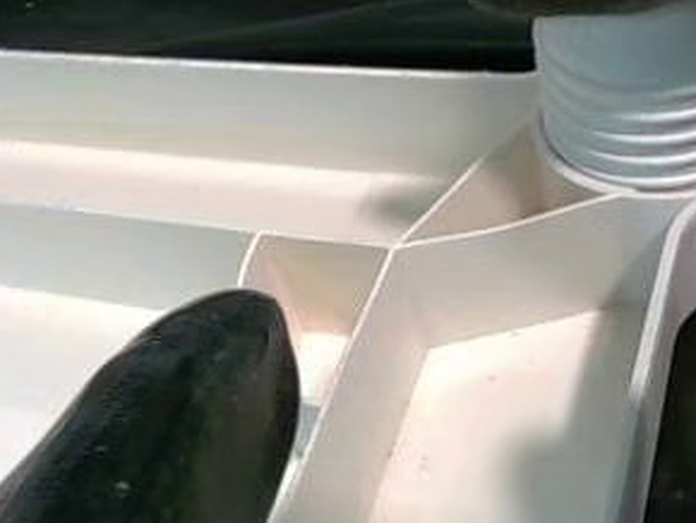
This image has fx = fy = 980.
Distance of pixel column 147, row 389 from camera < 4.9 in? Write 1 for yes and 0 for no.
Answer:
1
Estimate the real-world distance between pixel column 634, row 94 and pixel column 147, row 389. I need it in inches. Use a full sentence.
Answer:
The direct distance between pixel column 634, row 94 and pixel column 147, row 389 works out to 4.7 in.
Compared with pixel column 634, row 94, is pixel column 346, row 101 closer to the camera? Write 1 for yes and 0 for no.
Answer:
0
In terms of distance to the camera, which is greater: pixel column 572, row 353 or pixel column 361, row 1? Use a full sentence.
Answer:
Of pixel column 572, row 353 and pixel column 361, row 1, the more distant from the viewpoint is pixel column 361, row 1.
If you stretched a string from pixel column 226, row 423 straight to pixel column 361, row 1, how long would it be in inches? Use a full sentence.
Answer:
The distance of pixel column 226, row 423 from pixel column 361, row 1 is about 9.4 in.
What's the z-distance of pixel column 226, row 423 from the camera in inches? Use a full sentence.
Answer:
Pixel column 226, row 423 is at a depth of 3.2 in.
